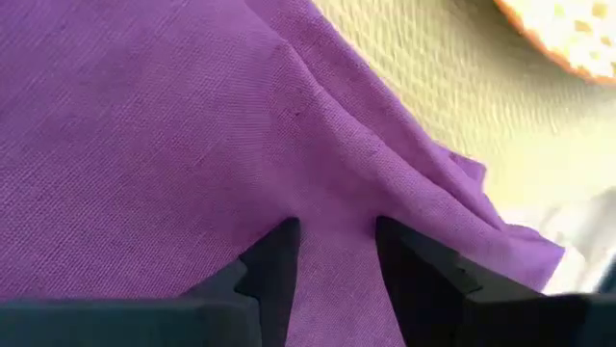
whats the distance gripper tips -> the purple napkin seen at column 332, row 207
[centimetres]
0.9
